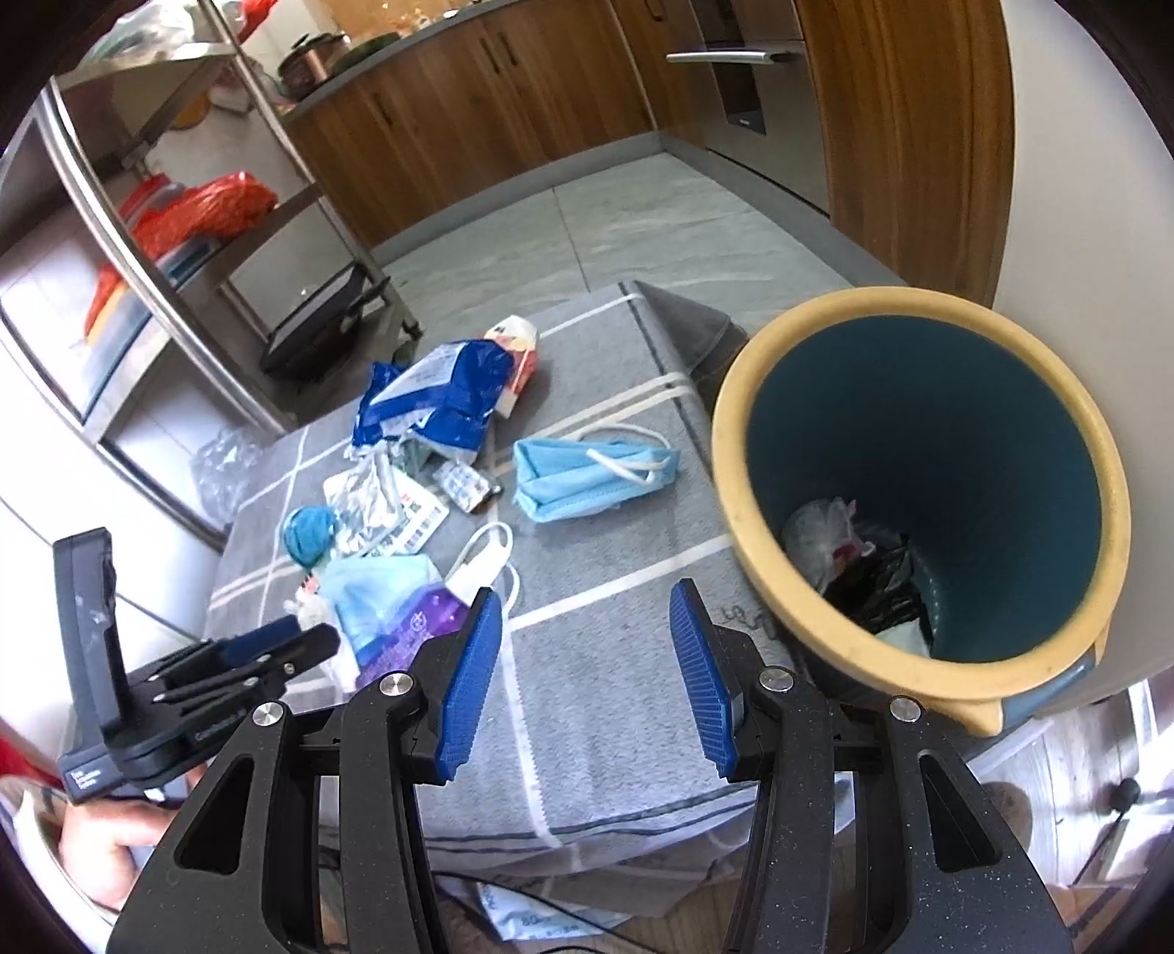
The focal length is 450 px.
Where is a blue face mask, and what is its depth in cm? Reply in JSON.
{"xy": [564, 478], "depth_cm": 23.9}
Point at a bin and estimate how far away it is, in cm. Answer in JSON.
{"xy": [915, 405], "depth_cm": 27.7}
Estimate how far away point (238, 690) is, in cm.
12.5
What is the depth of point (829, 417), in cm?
30.4
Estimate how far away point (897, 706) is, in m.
0.06
